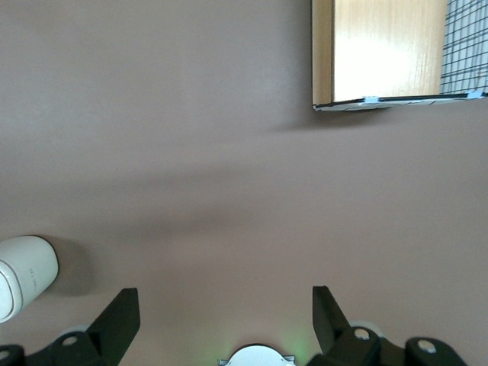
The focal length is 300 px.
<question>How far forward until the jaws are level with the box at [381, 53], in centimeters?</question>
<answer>~29 centimeters</answer>
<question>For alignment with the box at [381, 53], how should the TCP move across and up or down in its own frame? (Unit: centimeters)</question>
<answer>right 20 centimeters, up 20 centimeters</answer>
